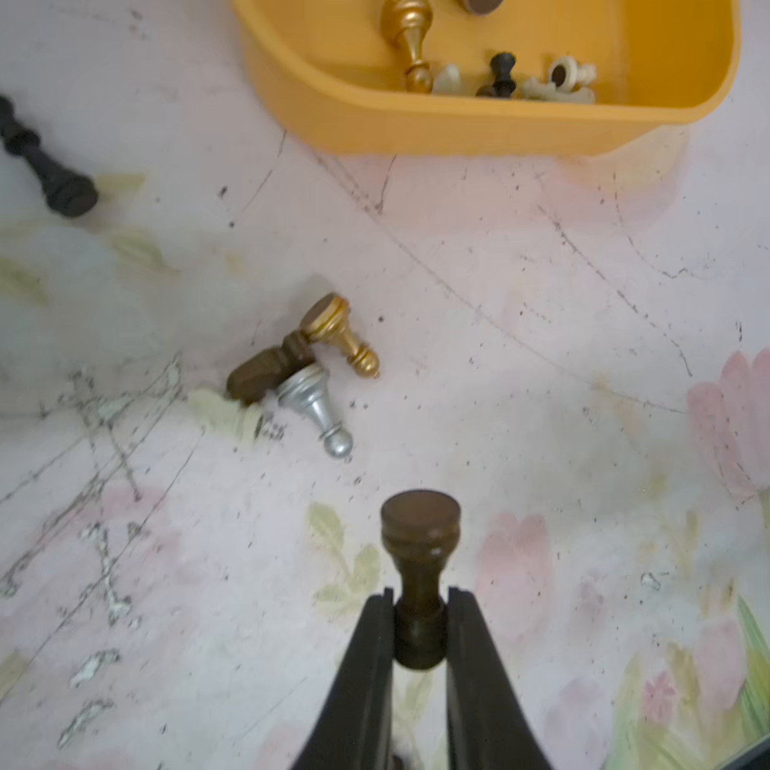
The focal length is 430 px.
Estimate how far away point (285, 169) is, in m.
0.20
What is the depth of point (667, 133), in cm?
28.6
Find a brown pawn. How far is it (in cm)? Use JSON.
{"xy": [421, 514], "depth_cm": 8.7}
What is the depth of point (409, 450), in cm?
22.1
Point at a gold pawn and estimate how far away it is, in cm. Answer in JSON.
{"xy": [326, 322], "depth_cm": 18.6}
